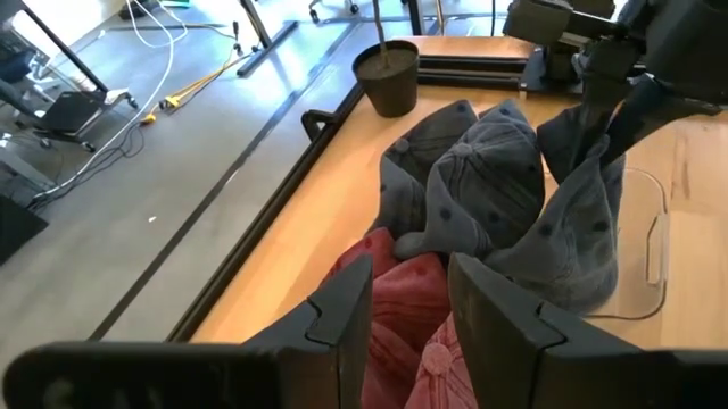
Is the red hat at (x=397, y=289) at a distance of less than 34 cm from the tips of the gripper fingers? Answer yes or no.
Yes.

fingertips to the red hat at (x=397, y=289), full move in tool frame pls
1.2 cm right; 9.7 cm down; 14.4 cm forward.

